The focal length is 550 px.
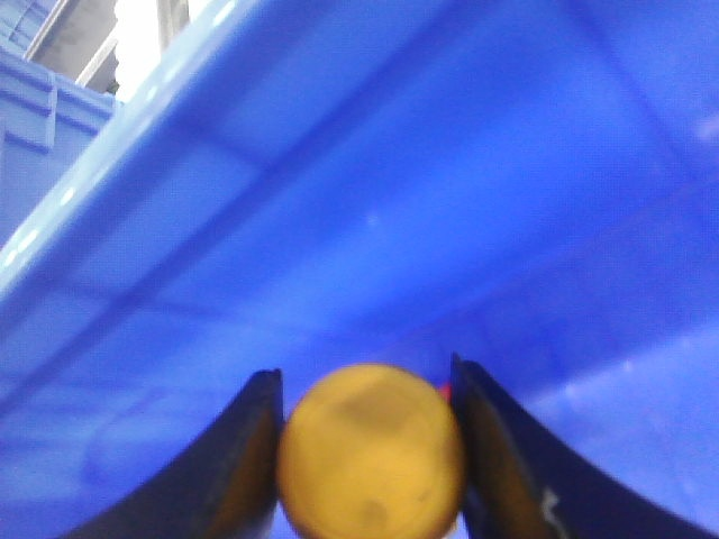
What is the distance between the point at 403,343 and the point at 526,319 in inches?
2.32

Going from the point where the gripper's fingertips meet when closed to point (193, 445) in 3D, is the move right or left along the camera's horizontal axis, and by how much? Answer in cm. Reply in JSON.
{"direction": "left", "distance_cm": 2.8}

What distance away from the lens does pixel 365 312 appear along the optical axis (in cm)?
22.1

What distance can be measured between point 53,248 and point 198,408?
0.475 ft

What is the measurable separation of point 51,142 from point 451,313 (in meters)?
0.343

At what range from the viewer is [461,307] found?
23.7 cm

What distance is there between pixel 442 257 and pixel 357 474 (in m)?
0.115

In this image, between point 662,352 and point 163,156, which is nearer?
point 163,156

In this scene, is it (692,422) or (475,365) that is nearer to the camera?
(475,365)

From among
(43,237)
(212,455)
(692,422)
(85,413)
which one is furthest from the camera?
(85,413)

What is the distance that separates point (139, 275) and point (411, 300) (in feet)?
0.344

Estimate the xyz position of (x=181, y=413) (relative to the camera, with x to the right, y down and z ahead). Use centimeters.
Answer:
(-8.5, 7.6, 27.0)

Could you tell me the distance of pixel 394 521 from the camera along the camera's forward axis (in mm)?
89

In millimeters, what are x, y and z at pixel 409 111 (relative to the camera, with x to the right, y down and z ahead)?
(13, -35, 132)

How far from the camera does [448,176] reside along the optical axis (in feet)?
0.516

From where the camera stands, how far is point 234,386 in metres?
0.258

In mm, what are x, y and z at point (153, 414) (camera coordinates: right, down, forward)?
(-96, 75, 263)

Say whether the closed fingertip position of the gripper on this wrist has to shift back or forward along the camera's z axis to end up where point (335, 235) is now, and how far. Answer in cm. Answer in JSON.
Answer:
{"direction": "forward", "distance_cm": 5.3}

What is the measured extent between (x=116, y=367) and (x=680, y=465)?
0.656ft

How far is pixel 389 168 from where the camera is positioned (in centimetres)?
14.8

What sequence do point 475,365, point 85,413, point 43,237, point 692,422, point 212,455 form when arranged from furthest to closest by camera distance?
point 85,413 > point 692,422 > point 43,237 > point 475,365 > point 212,455

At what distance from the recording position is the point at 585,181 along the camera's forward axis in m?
0.176

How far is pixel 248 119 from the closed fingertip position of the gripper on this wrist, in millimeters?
68

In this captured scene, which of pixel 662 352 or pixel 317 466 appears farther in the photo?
pixel 662 352

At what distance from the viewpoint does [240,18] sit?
0.105m

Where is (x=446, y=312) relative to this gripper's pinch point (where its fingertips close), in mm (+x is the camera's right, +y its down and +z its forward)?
(36, -8, 123)

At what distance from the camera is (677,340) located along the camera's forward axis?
0.187 meters
